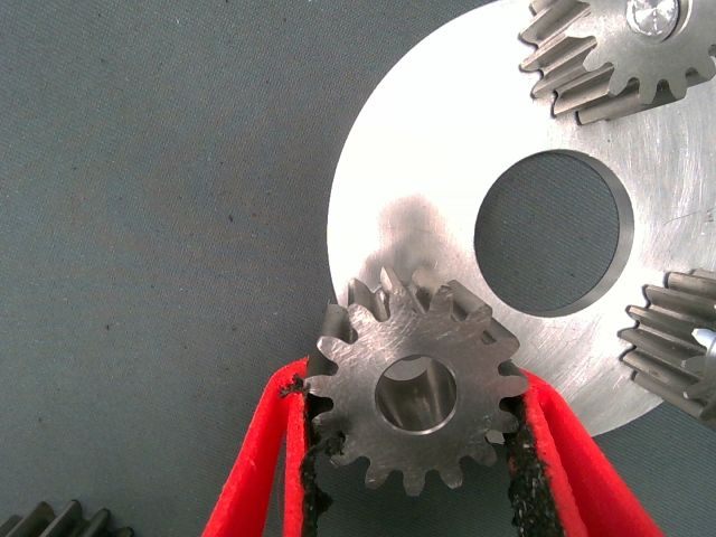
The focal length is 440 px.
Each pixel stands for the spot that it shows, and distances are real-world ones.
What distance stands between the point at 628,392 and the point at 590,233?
0.181ft

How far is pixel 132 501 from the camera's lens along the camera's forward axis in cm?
14.7

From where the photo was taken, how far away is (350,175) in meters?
0.128

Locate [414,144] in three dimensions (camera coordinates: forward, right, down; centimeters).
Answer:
(12.7, 1.4, -3.8)

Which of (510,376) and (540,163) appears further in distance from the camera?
(540,163)

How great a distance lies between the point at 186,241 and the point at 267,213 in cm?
2.6

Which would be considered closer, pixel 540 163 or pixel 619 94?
pixel 619 94

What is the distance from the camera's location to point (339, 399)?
3.09 inches

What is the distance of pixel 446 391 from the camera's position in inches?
3.28

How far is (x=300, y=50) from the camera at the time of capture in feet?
0.415

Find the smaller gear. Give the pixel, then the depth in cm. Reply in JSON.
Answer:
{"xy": [416, 386], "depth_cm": 9.3}

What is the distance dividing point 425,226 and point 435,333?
0.060 metres

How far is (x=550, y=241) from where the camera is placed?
14.1 cm

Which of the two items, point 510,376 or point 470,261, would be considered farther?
point 470,261

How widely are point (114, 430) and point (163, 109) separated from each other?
103 mm

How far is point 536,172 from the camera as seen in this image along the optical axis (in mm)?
136

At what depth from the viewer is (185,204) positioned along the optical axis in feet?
0.430

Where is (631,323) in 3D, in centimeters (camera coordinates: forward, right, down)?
(14.1, 8.7, 1.6)
